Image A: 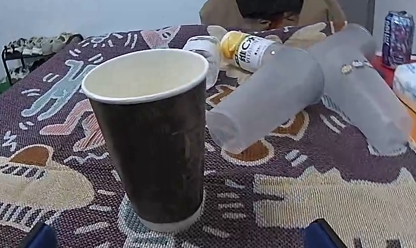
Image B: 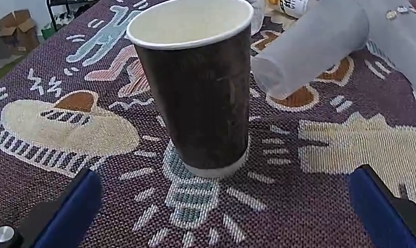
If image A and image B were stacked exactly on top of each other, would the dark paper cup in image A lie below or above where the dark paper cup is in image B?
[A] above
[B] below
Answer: B
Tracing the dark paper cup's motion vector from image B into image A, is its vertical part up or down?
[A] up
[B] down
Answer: B
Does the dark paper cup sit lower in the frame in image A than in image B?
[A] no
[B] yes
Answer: B
